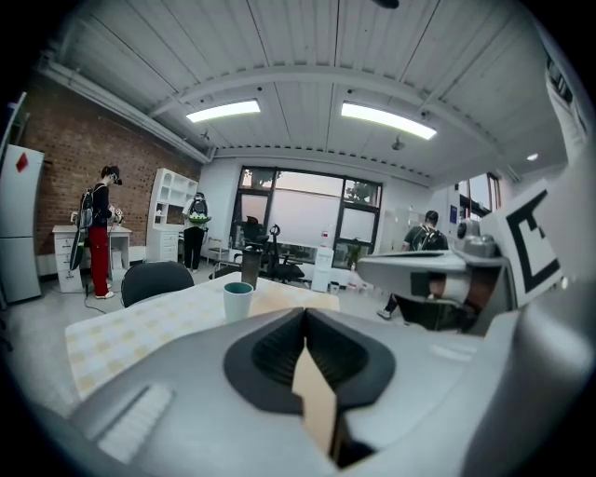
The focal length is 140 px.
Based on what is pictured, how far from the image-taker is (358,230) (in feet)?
10.192

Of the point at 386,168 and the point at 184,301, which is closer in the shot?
the point at 184,301

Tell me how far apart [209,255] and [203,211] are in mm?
1155

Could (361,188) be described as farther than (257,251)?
Yes

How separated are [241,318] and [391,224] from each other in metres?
3.091

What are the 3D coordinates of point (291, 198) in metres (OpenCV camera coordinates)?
(-0.255, -0.932, 3.228)

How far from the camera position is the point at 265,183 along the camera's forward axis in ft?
10.643

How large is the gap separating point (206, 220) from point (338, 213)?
2703 millimetres

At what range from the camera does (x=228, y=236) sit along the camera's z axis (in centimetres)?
318.7

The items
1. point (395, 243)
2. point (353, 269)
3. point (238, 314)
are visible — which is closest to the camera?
point (238, 314)

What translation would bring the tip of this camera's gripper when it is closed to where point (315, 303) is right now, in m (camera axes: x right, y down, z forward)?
(0.050, 0.231, 0.472)

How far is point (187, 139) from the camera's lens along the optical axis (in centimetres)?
230.1

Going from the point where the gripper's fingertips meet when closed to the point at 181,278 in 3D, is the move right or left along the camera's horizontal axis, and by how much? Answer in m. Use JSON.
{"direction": "left", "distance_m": 0.767}

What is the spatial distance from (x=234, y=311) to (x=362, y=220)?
325.8cm

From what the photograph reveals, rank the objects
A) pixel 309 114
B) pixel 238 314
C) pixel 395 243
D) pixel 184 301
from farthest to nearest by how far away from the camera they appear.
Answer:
pixel 395 243 → pixel 309 114 → pixel 184 301 → pixel 238 314

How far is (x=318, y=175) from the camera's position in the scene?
3182mm

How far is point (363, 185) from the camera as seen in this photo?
10.160 feet

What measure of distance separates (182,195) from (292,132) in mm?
2660

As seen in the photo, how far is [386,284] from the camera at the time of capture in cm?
11.8

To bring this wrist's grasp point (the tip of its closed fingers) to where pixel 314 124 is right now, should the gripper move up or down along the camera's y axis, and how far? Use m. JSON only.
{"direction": "up", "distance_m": 1.982}

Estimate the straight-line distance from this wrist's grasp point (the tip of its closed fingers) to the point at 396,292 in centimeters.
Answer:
7.9

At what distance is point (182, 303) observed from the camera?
365mm

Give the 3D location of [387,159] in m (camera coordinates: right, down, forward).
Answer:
(1.866, -1.714, 2.548)

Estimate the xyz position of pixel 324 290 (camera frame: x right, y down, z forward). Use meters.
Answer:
(0.419, 0.961, 2.504)

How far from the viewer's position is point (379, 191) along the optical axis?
3.074 meters

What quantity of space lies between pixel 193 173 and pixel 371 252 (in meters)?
4.694

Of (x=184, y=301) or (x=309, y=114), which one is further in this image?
(x=309, y=114)
